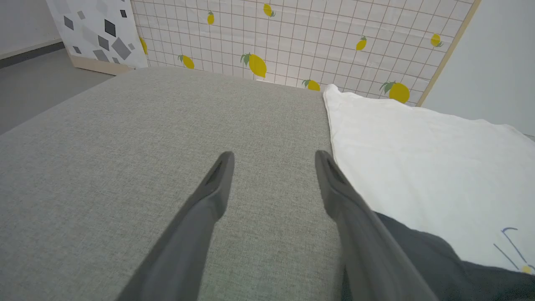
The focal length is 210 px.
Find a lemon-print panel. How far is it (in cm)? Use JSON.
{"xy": [313, 42], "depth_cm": 73.0}
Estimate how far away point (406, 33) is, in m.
0.640
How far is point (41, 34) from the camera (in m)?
1.184
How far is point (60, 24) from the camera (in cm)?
93.2
